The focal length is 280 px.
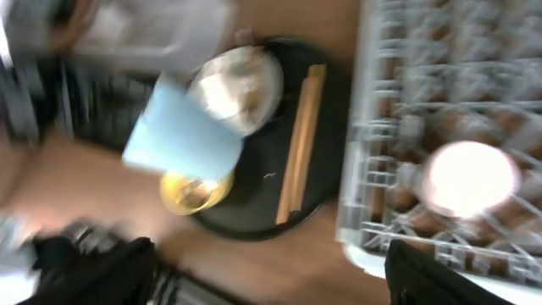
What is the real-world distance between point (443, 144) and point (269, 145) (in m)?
0.248

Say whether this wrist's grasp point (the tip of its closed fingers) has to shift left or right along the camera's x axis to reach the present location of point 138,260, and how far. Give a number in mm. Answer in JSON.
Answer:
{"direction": "left", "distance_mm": 39}

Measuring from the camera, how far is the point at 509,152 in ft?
1.033

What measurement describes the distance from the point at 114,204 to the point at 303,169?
42.4cm

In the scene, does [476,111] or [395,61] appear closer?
[476,111]

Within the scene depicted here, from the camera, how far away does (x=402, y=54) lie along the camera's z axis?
39.3 centimetres

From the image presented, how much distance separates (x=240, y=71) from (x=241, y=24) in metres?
0.131

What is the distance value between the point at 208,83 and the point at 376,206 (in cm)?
35.1

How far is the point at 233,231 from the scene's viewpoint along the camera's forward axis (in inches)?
17.53

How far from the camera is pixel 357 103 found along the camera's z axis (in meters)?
0.314

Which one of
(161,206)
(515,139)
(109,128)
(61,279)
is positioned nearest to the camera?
(109,128)

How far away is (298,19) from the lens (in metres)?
0.512

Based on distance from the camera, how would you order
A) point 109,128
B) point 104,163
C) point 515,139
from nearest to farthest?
point 109,128, point 515,139, point 104,163

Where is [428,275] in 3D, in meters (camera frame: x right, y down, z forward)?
(0.041, 0.032, 0.070)

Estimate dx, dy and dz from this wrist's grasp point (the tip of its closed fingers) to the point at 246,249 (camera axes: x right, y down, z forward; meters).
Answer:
(-0.035, 0.119, 0.339)

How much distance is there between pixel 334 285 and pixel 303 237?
7.4 cm

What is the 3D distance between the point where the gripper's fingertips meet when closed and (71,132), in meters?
0.235

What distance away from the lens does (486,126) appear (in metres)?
0.327

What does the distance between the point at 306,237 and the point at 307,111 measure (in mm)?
195

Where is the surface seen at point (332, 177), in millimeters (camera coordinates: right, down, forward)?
(93, 38, 402)

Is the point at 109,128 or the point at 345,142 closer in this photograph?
the point at 109,128

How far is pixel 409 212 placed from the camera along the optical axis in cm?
34.3

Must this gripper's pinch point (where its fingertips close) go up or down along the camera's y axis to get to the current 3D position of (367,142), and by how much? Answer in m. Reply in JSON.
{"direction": "up", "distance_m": 0.047}

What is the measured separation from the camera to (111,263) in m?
0.071

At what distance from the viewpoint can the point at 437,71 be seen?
370 mm

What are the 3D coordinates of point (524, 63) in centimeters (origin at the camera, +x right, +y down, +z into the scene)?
(31.0, -10.7, 33.0)

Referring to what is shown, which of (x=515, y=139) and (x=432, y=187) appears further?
(x=515, y=139)
